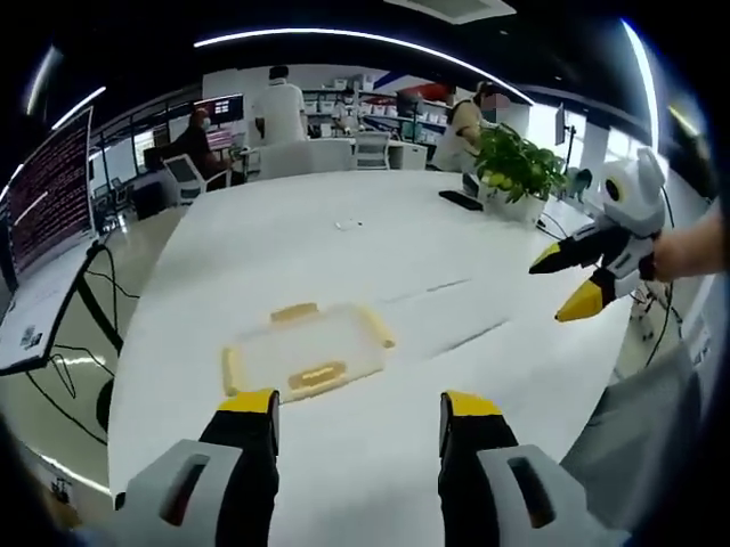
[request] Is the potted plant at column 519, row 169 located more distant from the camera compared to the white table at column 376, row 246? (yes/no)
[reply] yes
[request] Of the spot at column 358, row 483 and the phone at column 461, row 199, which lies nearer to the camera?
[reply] the spot at column 358, row 483
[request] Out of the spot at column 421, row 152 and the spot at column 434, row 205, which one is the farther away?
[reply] the spot at column 421, row 152
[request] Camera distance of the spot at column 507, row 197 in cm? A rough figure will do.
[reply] 66 centimeters
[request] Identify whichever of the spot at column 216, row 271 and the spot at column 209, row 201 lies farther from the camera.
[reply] the spot at column 209, row 201
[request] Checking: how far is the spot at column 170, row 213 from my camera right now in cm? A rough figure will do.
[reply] 276 centimeters
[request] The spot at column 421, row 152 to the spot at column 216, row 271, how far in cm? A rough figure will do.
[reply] 355 centimeters
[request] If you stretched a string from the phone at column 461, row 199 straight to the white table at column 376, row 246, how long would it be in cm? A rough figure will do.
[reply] 50 centimeters
